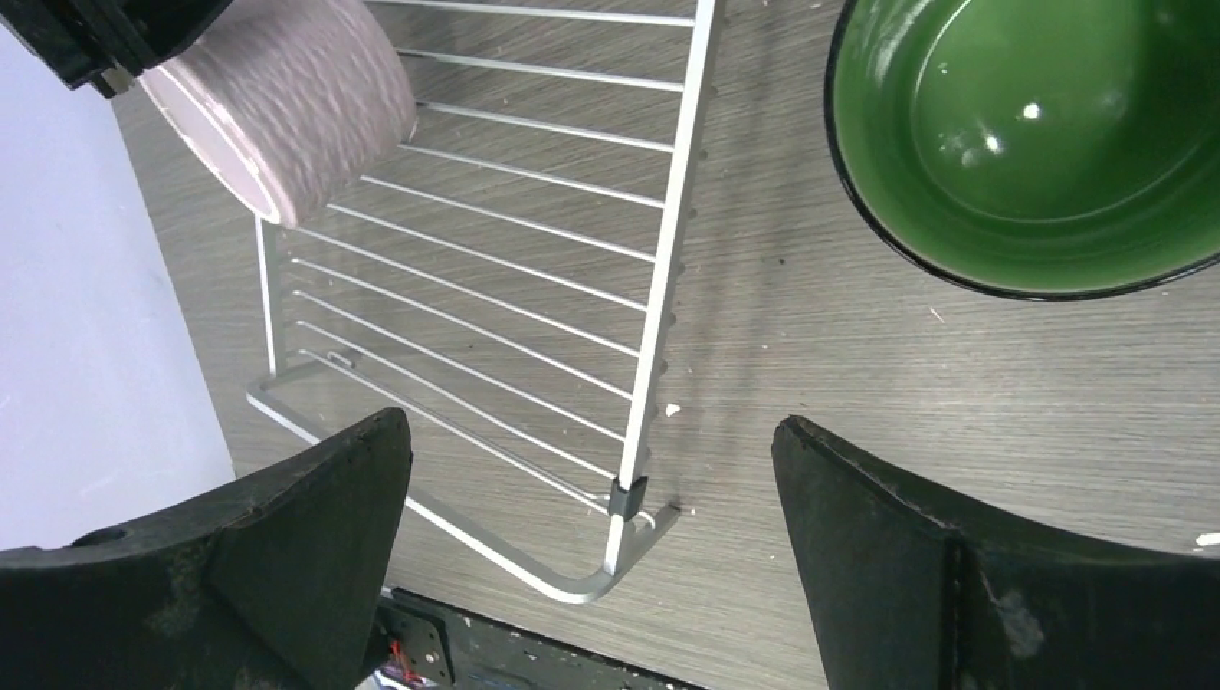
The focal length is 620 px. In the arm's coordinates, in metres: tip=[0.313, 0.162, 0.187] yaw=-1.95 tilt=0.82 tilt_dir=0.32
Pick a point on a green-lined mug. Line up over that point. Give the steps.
Green-lined mug: pixel (1023, 111)
Spot straight below the gripper: (809, 303)
Error right in the picture ≈ 0.072 m
Error up in the picture ≈ 0.079 m
Picture right, in the arm's axes = (cos(yaw), sin(yaw)) = (cos(-1.95), sin(-1.95)) = (-0.370, -0.929)
Picture up, in the arm's axes = (-sin(yaw), cos(yaw)) = (0.929, -0.370)
Move = error right × picture right + error up × picture up = 0.072 × (-0.370, -0.929) + 0.079 × (0.929, -0.370) = (0.047, -0.096) m
New position = tip + move = (0.313, 0.162) + (0.047, -0.096) = (0.360, 0.066) m
Distance to move = √(0.047² + (-0.096)²) = 0.107 m
Lined up before moving (within 0.02 m)? 0.107 ≥ 0.02, so no
